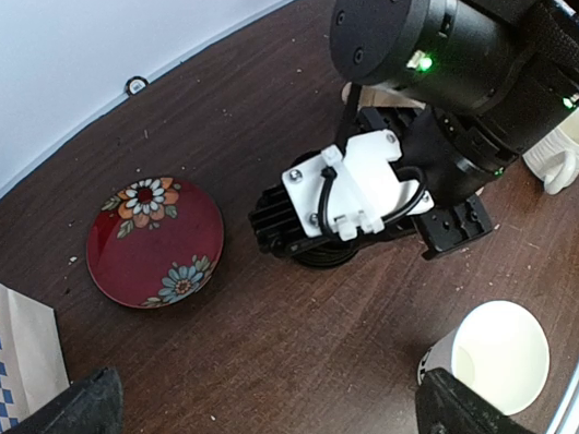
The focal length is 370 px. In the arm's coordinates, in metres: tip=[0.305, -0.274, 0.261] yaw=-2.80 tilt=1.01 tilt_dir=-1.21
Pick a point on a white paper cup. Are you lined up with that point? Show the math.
White paper cup: pixel (495, 351)
Going straight down, the gripper lands at: (279, 410)
Gap right in the image: about 0.188 m
Gap up in the image: about 0.031 m
Image right, in the arm's axes = (cos(yaw), sin(yaw)) = (cos(-2.80), sin(-2.80)) = (-0.942, -0.335)
Image up, in the arm's axes = (-sin(yaw), cos(yaw)) = (0.335, -0.942)
Move = gap right * image right + gap up * image up = 0.188 * (-0.942, -0.335) + 0.031 * (0.335, -0.942) = (-0.167, -0.092) m
Target = tip + move = (0.305, -0.274) + (-0.167, -0.092) = (0.138, -0.366) m
Distance to move = sqrt((-0.167)^2 + (-0.092)^2) = 0.191 m
Lined up (within 0.02 m)? 0.191 >= 0.02, so no
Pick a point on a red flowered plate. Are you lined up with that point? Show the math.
Red flowered plate: pixel (155, 237)
Going straight down, the gripper lands at: (279, 410)
Gap right in the image: about -0.135 m
Gap up in the image: about 0.176 m
Image right, in the arm's axes = (cos(yaw), sin(yaw)) = (cos(-2.80), sin(-2.80)) = (-0.942, -0.335)
Image up, in the arm's axes = (-sin(yaw), cos(yaw)) = (0.335, -0.942)
Move = gap right * image right + gap up * image up = -0.135 * (-0.942, -0.335) + 0.176 * (0.335, -0.942) = (0.186, -0.121) m
Target = tip + move = (0.305, -0.274) + (0.186, -0.121) = (0.491, -0.395) m
Distance to move = sqrt(0.186^2 + (-0.121)^2) = 0.222 m
Lined up (within 0.02 m)? 0.222 >= 0.02, so no
